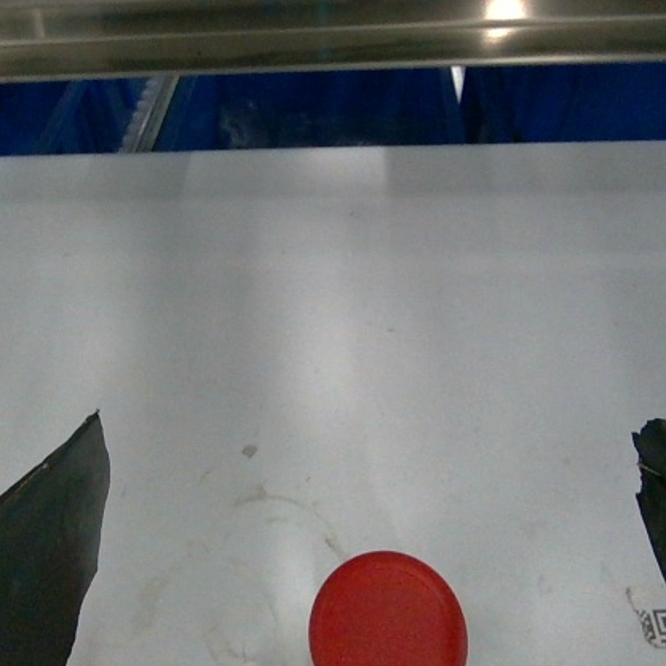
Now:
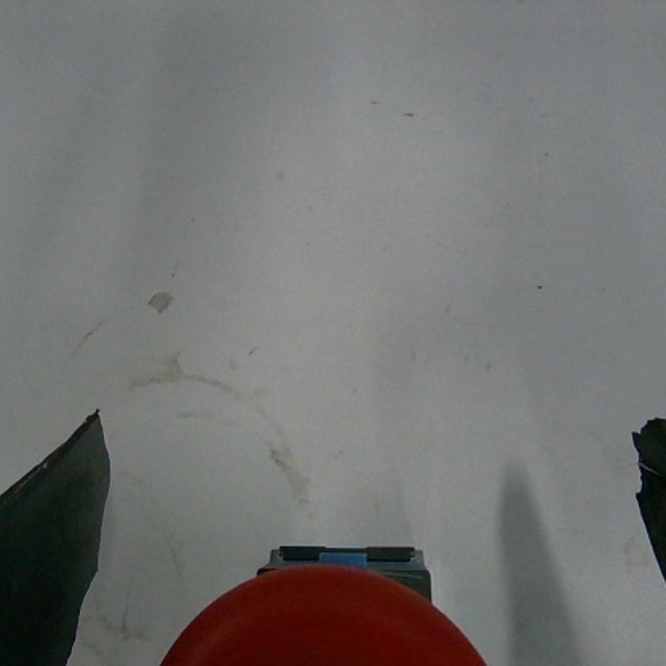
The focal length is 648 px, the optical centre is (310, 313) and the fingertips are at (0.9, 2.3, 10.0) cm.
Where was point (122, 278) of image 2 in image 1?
[223, 438]
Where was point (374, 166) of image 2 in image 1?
[374, 362]
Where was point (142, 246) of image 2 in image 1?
[234, 417]
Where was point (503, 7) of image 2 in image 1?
[440, 262]
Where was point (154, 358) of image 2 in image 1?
[248, 486]
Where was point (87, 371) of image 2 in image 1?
[207, 496]
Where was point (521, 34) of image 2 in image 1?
[452, 278]
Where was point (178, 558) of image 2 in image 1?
[274, 609]
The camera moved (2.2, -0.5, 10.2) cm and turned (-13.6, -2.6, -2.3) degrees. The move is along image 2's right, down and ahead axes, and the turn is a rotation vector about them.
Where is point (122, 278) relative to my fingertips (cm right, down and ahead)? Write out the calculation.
In image 1: (223, 438)
Lens distortion: small
With the camera's turn undone = (223, 438) rotated by (13.6, 2.6, 2.3) degrees = (252, 280)
Disparity in x = 252 - 122 = 130 px
Pixels from centre = 252 - 310 = -58 px
Depth = (focal length * move right - pixels from centre * move ahead) / disparity = (648 * 2.2 - (-58) * 10.2) / 130 = (1425.6 - (-591.6)) / 130 = 2017.2 / 130 = 15.5 cm
Right of the camera = (x - centre x) * depth / focal length = (122 - 310) * 15.5 / 648 = -4.5 cm
Down from the camera = (y - centre y) * depth / focal length = (278 - 313) * 15.5 / 648 = -0.8 cm
Offset = (right, down, depth) - fingertips = (-4.5, -0.8, 15.5) - (0.9, 2.3, 10.0) = (-5.4, -3.1, 5.5) cm
Between the fingers? no
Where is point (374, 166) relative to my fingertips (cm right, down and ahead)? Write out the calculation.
In image 1: (374, 362)
Lens distortion: small
With the camera's turn undone = (374, 362) rotated by (13.6, 2.6, 2.3) degrees = (406, 210)
Disparity in y = 210 - 166 = 44 px
Pixels from centre = 210 - 313 = -103 px
Depth = (focal length * move down - pixels from centre * move ahead) / disparity = (648 * (-0.5) - (-103) * 10.2) / 44 = (-324 - (-1050.6)) / 44 = 726.6 / 44 = 16.5 cm
Right of the camera = (x - centre x) * depth / focal length = (374 - 310) * 16.5 / 648 = 1.6 cm
Down from the camera = (y - centre y) * depth / focal length = (166 - 313) * 16.5 / 648 = -3.7 cm
Offset = (right, down, depth) - fingertips = (1.6, -3.7, 16.5) - (0.9, 2.3, 10.0) = (0.7, -6.0, 6.5) cm
Between the fingers? no
